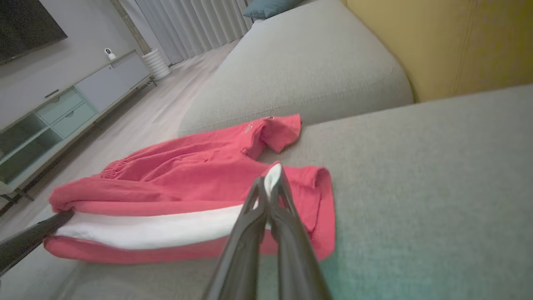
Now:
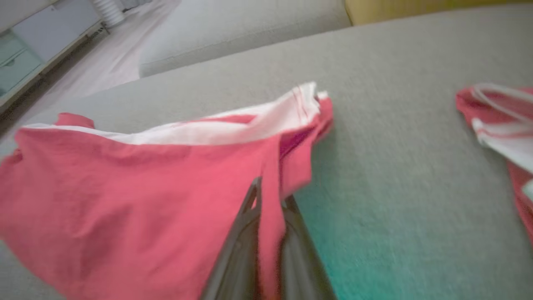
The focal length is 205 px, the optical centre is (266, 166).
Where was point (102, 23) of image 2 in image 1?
[151, 77]
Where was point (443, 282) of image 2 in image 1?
out of view
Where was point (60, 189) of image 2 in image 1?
out of view
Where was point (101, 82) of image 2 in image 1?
[145, 131]
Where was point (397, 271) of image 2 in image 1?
out of view
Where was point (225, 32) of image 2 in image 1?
[268, 100]
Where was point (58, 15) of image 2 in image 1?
[114, 72]
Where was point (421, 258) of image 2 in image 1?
out of view
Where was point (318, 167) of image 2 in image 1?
out of view
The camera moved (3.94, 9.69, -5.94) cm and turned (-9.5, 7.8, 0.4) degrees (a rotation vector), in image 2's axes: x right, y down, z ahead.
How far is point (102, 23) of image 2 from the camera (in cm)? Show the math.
Same point in image 1: (151, 77)
Lens distortion: too large to triangulate
Estimated depth: about 234.3 cm
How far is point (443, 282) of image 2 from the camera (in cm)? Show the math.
Same point in image 1: out of view, so can't triangulate
Estimated depth: about 9.9 cm
